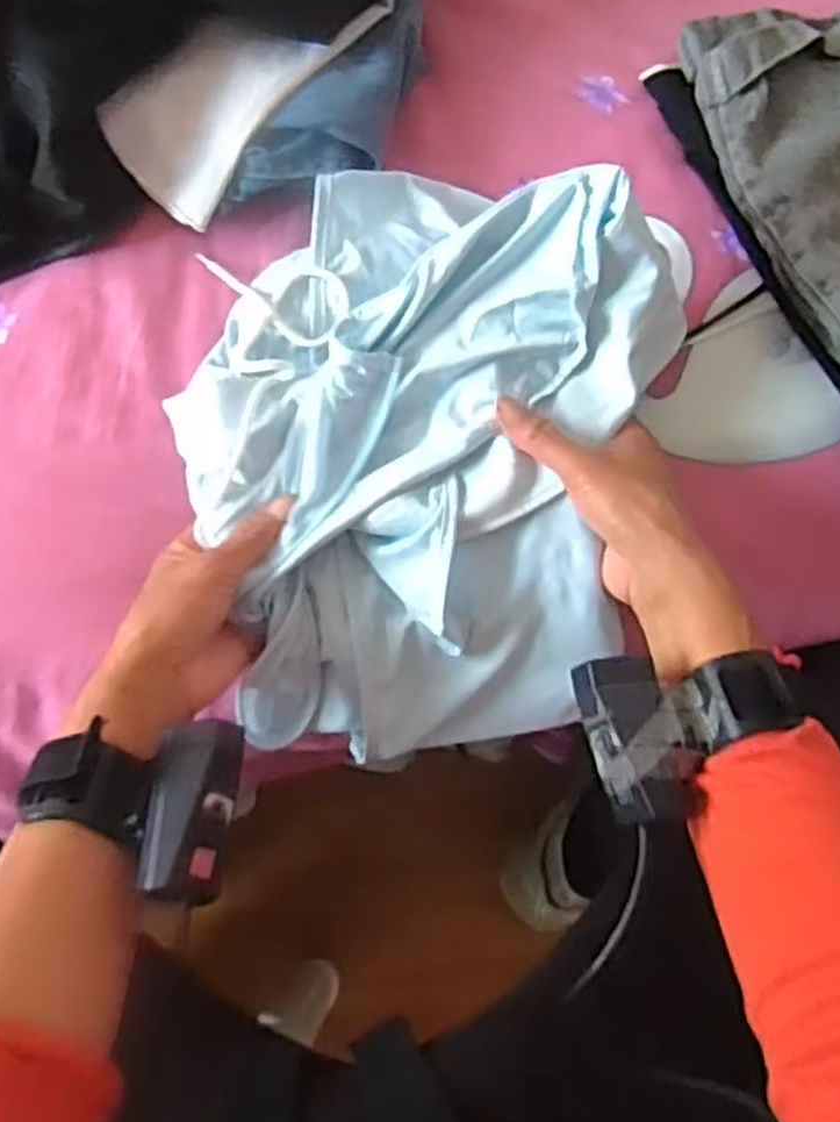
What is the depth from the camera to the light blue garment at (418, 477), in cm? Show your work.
Opposite edges: (389, 170), (389, 765)
True span parallel to the image plane ~ 32.5 cm
Span in pixels = 765 - 170 = 595 px
Focal length ~ 890 px
Depth = focal length * true span / span in pixels = 890 * 32.5 / 595 = 48.6 cm
